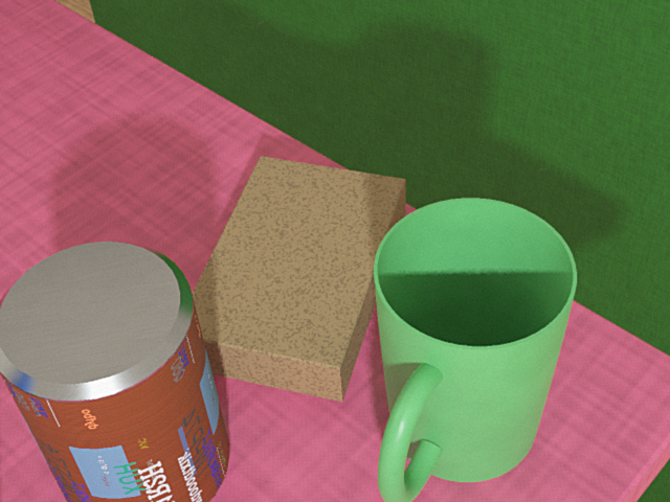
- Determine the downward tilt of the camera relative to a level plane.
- about 48 degrees
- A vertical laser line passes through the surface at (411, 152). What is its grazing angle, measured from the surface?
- about 0 degrees
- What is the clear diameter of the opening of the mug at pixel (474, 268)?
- about 7.3 cm
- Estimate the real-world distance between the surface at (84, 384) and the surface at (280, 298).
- about 14.3 cm
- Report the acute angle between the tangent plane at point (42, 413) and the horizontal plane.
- about 90 degrees
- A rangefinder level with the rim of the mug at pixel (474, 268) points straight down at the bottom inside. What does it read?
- about 9.9 cm
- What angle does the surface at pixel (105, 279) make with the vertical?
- about 90 degrees
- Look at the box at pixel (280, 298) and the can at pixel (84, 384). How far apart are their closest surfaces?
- about 1.5 cm
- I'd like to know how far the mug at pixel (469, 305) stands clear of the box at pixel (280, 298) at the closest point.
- about 2.0 cm
